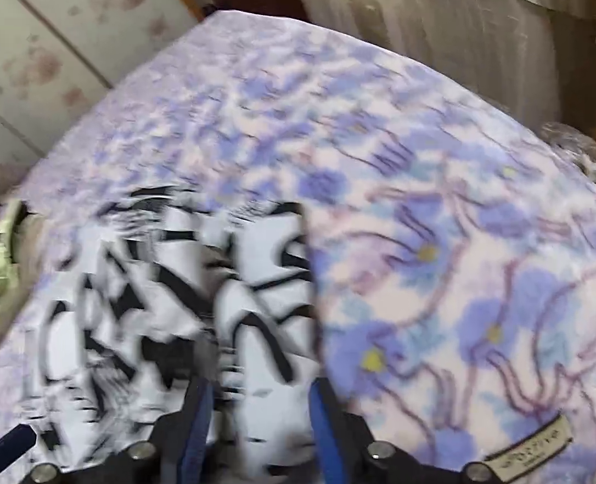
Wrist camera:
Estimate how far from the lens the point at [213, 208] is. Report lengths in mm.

355mm

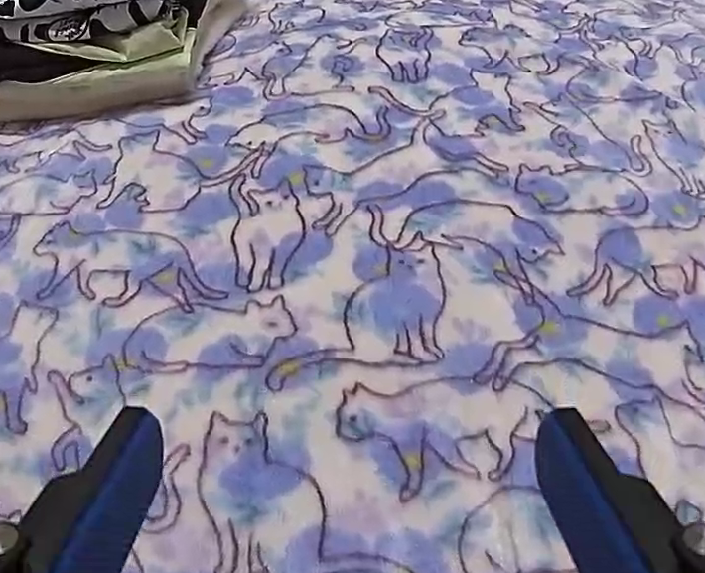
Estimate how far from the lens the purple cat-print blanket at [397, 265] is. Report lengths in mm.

414mm

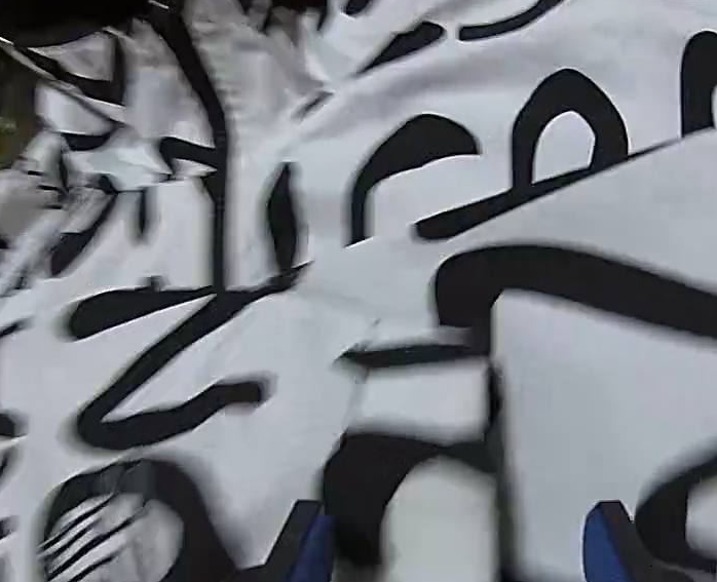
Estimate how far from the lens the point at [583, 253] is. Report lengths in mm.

155mm

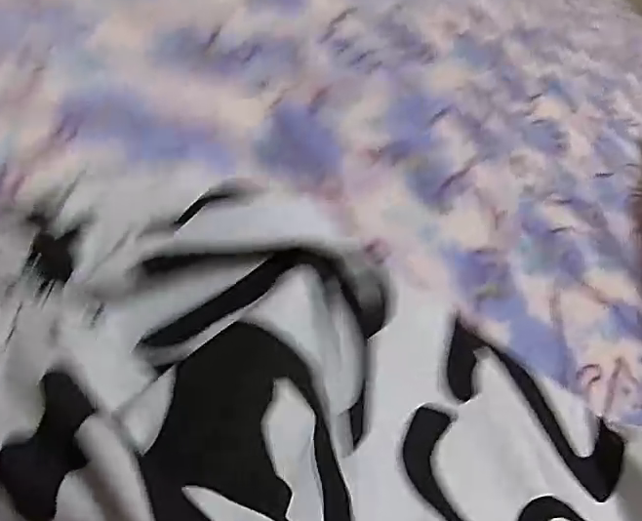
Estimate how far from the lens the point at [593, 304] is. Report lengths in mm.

292mm

